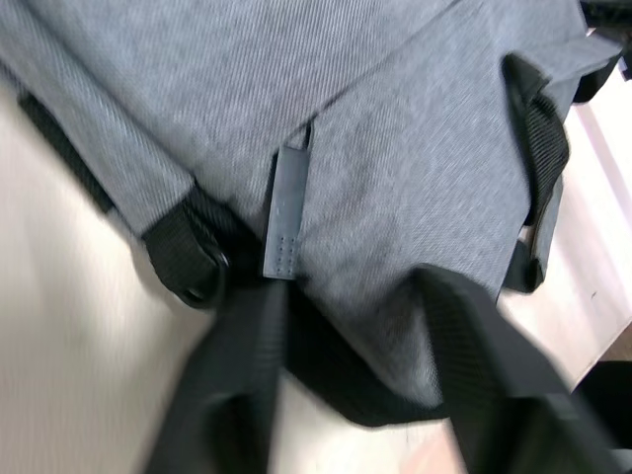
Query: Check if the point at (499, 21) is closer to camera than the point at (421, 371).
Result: No
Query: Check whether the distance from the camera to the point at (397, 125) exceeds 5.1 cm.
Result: Yes
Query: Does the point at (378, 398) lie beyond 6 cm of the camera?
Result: Yes
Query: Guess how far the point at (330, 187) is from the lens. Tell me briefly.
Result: Relative to the camera, the point at (330, 187) sits at a depth of 9.1 cm.
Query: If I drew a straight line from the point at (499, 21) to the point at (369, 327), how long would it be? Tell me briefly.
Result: The 3D distance between the point at (499, 21) and the point at (369, 327) comes to 11.4 cm.
